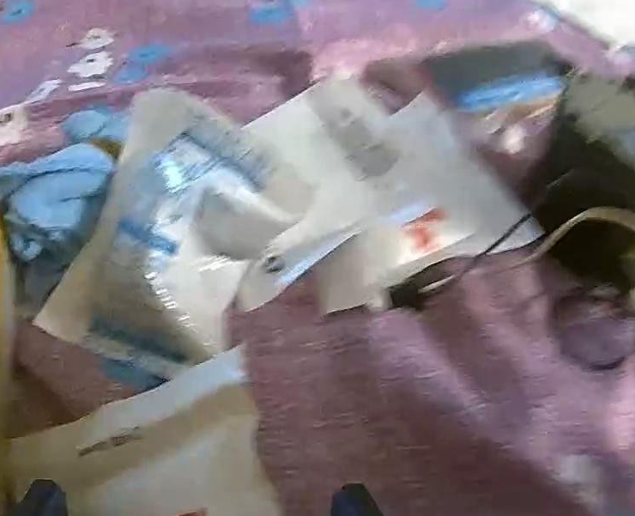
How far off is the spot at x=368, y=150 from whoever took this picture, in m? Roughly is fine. 0.17 m
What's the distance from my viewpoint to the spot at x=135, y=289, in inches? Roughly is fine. 5 in
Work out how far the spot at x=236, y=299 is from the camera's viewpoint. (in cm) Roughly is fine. 16 cm
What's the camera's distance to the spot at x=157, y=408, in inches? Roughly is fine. 5 in
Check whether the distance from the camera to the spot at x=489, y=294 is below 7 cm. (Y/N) N
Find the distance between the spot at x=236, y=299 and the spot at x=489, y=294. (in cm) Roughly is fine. 8 cm
